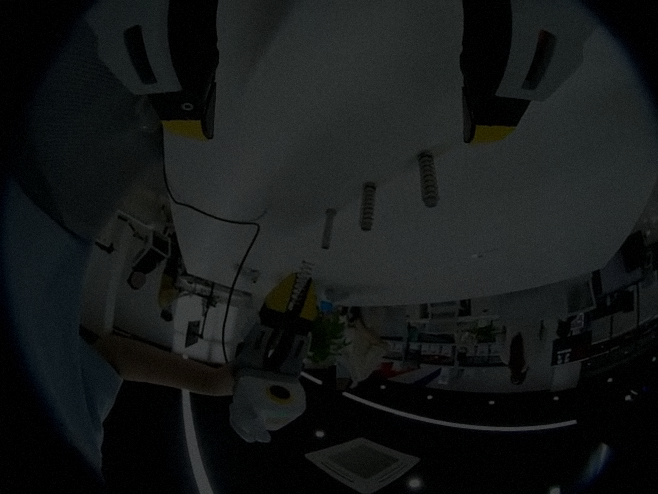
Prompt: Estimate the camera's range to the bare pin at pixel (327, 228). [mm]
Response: 307 millimeters

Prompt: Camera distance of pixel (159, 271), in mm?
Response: 3764 millimeters

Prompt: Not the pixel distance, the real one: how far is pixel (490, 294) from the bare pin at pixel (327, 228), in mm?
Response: 909 millimeters

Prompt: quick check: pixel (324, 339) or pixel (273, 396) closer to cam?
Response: pixel (273, 396)

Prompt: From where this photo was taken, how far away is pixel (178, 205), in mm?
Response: 366 millimeters

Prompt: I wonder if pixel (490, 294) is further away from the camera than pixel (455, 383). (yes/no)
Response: no

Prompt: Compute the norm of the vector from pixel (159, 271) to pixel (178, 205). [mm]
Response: 5082 millimeters

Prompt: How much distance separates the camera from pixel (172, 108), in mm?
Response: 60 millimeters

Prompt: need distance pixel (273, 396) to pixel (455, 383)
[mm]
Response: 6065 millimeters

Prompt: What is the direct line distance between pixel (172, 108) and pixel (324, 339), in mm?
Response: 819 millimeters

